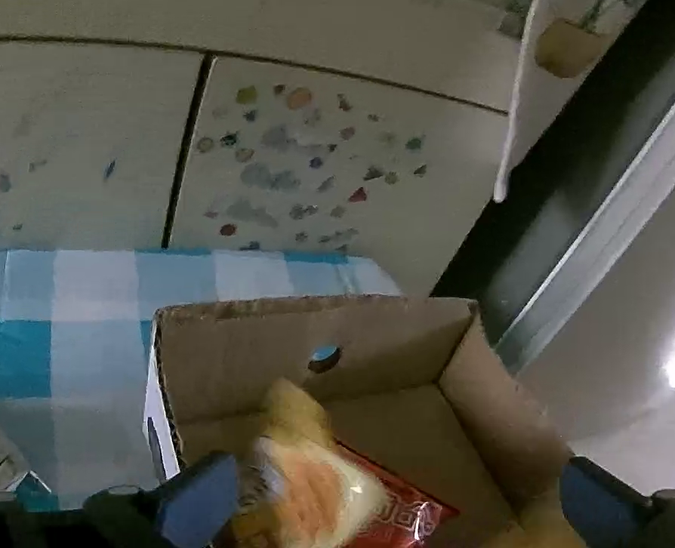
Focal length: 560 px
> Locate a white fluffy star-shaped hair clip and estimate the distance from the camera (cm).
This photo doesn't show any white fluffy star-shaped hair clip.
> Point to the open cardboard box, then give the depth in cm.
[312, 313], 26.9 cm
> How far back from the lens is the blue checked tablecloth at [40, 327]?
Approximately 29.5 cm
